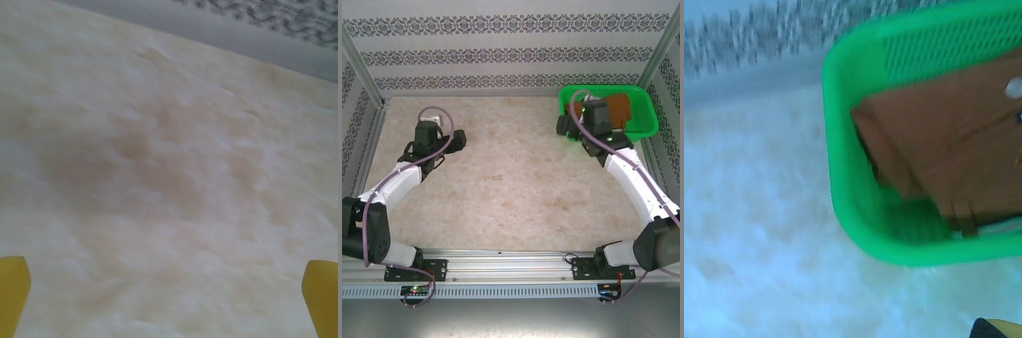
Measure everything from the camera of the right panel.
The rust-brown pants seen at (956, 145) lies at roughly 10.8 inches from the camera.
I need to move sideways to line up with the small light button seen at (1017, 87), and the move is 6.2 inches to the right.
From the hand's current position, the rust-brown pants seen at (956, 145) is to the right.
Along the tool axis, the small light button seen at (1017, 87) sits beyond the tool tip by 8.4 inches.
